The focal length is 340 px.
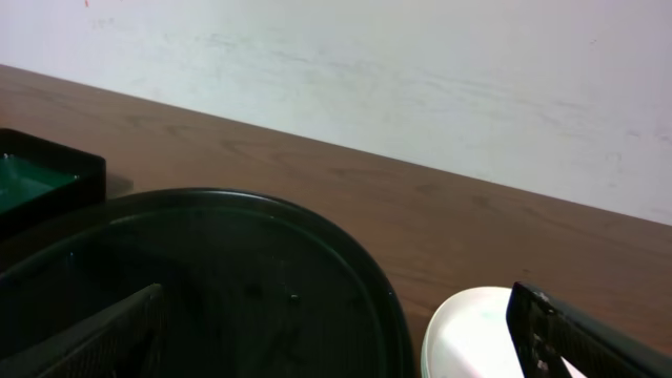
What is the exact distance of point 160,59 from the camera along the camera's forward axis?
0.667 meters

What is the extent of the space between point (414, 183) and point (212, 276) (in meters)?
0.362

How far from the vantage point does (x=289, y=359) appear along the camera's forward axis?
26.5 centimetres

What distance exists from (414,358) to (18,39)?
3.350 ft

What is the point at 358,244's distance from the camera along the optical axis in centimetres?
38.5

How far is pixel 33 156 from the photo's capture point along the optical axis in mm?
431

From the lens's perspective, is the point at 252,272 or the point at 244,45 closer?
the point at 252,272

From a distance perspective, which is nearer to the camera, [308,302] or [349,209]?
[308,302]

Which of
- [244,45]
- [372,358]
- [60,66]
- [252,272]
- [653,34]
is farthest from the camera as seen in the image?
[60,66]

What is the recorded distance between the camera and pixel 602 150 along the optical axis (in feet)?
1.742

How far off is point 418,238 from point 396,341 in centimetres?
17.1

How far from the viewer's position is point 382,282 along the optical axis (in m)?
0.339

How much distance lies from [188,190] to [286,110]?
0.290 m

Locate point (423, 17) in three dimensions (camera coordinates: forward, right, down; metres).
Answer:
(0.514, 0.132, -0.260)

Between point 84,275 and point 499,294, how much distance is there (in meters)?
0.379

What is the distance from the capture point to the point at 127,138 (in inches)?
22.93

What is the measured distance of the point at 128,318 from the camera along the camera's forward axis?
7.7 cm

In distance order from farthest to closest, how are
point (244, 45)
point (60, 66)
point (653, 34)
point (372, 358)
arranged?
point (60, 66) > point (244, 45) > point (653, 34) > point (372, 358)

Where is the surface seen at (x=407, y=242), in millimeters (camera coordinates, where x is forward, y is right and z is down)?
(425, 89, 66)

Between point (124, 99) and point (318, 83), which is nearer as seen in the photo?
point (318, 83)

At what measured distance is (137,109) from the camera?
2.312 feet

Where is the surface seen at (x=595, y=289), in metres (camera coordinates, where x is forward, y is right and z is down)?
(0.392, 0.298, 0.115)

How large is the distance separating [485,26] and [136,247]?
1.772 ft
